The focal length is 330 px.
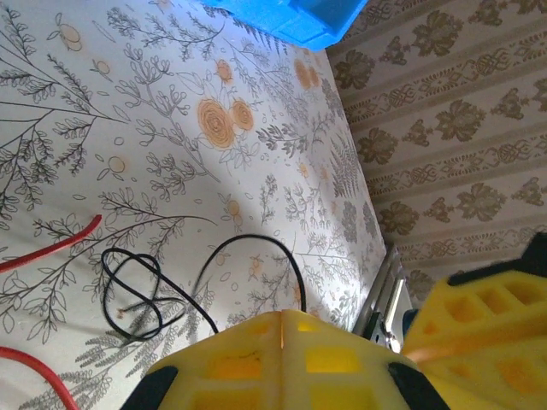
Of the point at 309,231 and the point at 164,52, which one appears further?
the point at 309,231

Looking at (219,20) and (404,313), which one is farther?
(404,313)

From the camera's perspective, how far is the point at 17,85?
14.2 centimetres

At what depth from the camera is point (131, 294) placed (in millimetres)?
165

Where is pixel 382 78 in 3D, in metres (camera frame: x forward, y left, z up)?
(0.569, -0.182, 0.219)

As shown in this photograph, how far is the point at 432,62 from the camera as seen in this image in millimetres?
530

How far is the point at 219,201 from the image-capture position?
0.237 metres

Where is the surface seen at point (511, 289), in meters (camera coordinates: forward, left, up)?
(0.119, -0.085, -0.031)

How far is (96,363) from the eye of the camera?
144 millimetres

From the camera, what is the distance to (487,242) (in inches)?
22.30

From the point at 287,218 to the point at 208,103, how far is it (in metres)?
0.126

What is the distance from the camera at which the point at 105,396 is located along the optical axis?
0.145 meters

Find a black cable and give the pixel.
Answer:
[137,295]

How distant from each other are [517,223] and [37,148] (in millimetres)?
638

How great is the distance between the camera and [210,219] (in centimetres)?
22.6

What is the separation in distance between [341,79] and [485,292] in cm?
54.9

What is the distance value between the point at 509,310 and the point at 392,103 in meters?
0.522

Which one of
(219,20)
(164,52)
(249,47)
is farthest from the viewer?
(249,47)
